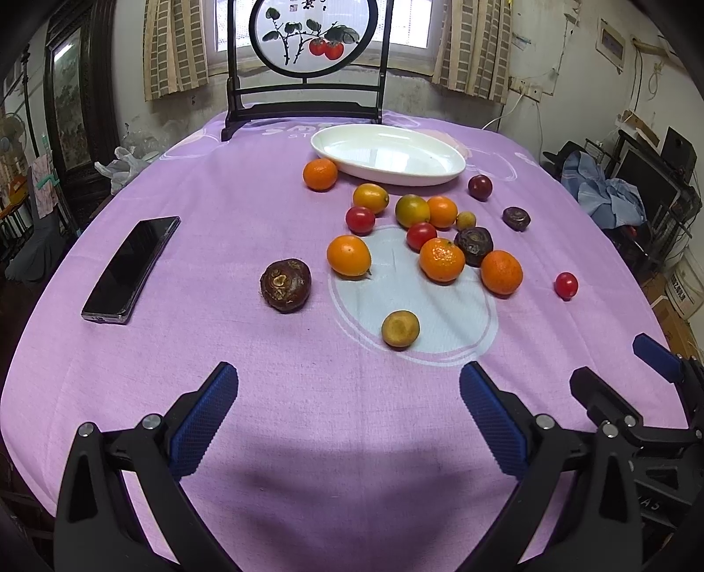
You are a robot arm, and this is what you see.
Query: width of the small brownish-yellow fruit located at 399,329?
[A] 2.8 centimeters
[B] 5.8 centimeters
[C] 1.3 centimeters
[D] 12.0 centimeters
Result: A
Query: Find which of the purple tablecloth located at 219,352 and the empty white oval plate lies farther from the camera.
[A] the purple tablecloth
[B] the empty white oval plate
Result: B
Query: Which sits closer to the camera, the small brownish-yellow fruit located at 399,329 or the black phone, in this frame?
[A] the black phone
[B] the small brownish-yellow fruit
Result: B
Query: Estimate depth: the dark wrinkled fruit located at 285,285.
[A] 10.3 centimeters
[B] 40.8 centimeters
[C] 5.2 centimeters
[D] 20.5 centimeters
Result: D
